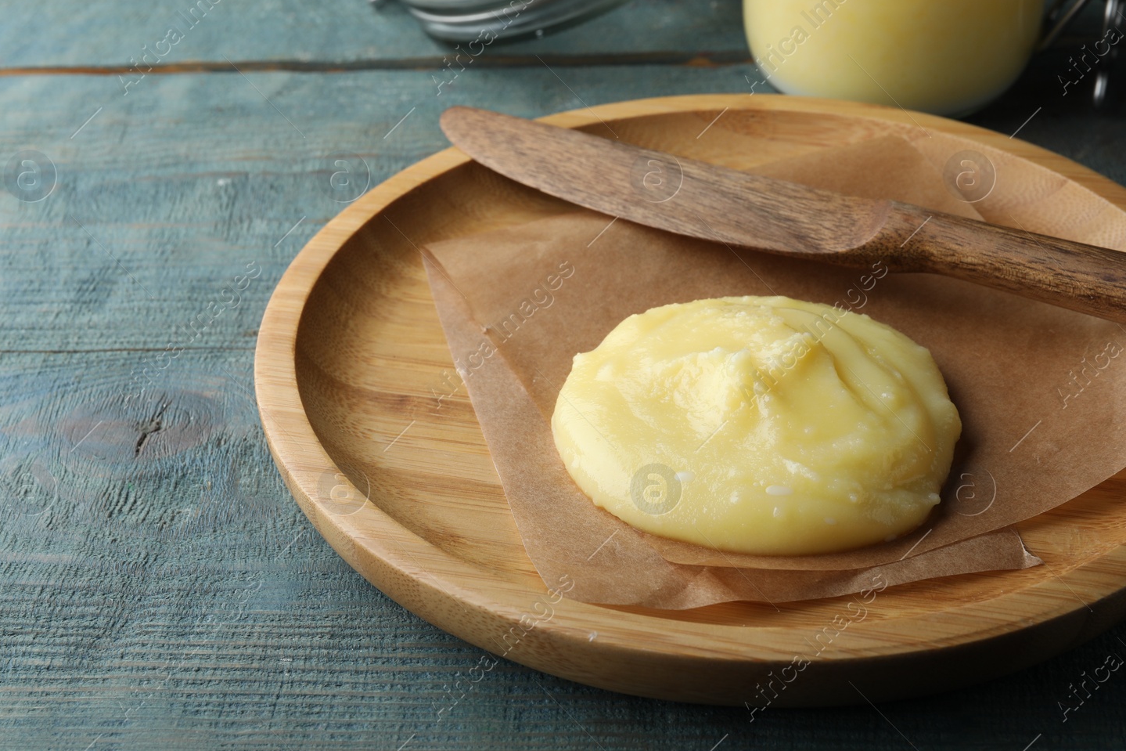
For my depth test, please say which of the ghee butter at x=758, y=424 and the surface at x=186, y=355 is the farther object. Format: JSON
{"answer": "surface at x=186, y=355"}
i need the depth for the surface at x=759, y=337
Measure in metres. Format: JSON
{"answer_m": 0.350}
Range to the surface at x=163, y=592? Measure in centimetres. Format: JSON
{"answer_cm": 34.6}
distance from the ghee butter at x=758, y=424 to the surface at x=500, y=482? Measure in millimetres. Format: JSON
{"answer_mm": 59}
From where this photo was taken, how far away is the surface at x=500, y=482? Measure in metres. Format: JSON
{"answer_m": 0.353}
